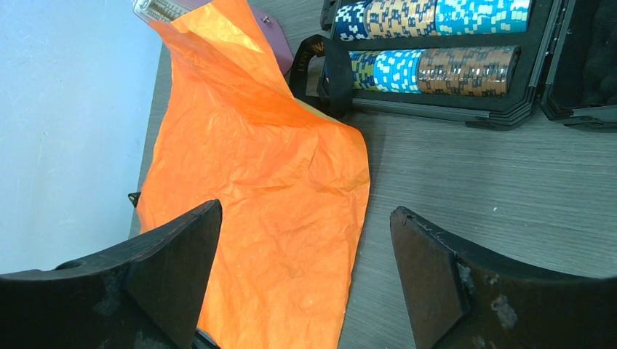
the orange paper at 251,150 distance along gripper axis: 25.9 cm
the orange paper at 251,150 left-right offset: left 8.9 cm
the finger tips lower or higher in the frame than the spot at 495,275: higher
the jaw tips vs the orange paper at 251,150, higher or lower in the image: lower
